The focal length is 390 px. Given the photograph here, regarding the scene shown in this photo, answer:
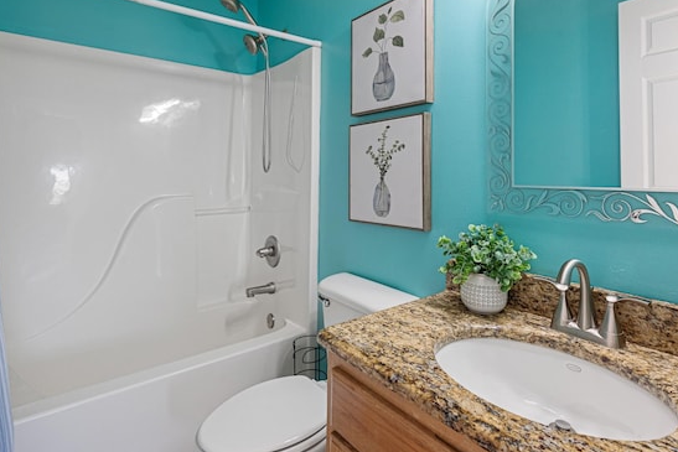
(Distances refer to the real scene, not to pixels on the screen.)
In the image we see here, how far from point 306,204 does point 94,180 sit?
106cm

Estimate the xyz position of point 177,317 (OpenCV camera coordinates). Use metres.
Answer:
(-0.89, 0.51, 2.19)

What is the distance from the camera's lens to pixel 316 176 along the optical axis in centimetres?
189

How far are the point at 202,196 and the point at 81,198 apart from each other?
1.90 ft

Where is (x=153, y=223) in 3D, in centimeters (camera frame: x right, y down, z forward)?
(-100, -2, 211)

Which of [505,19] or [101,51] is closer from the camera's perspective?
[505,19]

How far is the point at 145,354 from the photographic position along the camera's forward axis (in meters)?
2.08

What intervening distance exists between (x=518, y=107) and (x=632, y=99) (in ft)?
0.89

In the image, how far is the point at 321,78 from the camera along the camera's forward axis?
1831 mm

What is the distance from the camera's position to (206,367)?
1570 mm

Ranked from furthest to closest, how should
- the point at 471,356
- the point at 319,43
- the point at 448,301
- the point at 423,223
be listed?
the point at 319,43, the point at 423,223, the point at 448,301, the point at 471,356

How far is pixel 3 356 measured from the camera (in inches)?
48.0

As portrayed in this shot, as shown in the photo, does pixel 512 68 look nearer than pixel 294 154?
Yes

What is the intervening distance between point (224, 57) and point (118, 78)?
61 centimetres

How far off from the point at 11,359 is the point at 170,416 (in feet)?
2.87

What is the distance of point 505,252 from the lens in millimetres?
987

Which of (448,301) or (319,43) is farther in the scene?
(319,43)

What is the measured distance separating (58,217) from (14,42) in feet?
2.61

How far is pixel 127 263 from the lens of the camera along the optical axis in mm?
2053

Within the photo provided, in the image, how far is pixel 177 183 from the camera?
2.18 meters

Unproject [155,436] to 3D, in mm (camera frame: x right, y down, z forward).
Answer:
(-678, 780, 1488)

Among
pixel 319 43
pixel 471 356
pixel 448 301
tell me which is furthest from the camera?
pixel 319 43

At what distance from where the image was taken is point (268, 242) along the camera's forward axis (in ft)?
7.21
